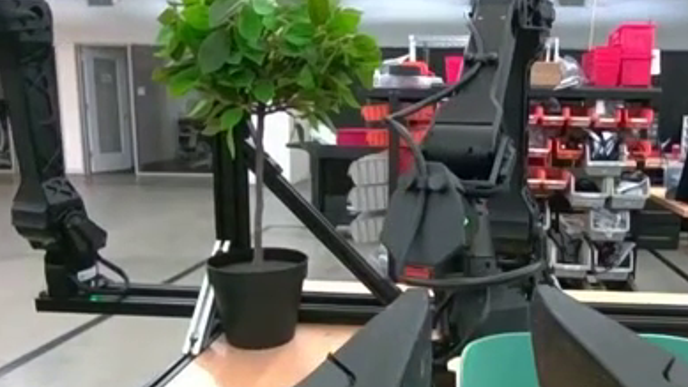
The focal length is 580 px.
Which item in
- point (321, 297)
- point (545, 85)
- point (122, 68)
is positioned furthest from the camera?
point (122, 68)

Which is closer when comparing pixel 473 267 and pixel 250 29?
pixel 473 267

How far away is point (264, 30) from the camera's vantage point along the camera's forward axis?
56.2cm

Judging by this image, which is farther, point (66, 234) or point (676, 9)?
point (676, 9)

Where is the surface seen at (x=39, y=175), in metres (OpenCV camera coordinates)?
(-0.385, -0.022, 0.792)

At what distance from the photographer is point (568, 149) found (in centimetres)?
218.3

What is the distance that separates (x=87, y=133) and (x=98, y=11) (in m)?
1.097

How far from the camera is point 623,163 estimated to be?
211.7 cm

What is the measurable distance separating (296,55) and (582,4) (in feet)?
16.015

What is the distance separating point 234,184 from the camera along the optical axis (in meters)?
0.733

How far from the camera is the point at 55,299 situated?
0.837m

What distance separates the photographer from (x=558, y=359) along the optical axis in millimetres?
85

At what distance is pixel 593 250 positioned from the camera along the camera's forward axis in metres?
2.220

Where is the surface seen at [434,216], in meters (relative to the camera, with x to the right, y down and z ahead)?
(0.067, 0.017, 0.414)

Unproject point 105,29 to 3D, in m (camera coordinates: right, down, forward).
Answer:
(-2.062, -1.438, 5.381)

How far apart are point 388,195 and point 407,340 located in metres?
2.872

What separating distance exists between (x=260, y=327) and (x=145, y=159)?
5.553m

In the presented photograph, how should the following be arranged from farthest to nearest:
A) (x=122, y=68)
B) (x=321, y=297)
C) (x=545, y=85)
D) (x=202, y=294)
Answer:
(x=122, y=68), (x=545, y=85), (x=321, y=297), (x=202, y=294)

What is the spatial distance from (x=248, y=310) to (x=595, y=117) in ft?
6.191

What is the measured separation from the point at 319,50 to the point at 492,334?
338mm

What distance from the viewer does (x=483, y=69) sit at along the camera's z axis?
530 millimetres

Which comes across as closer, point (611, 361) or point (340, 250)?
point (611, 361)

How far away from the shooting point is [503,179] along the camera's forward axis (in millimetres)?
465
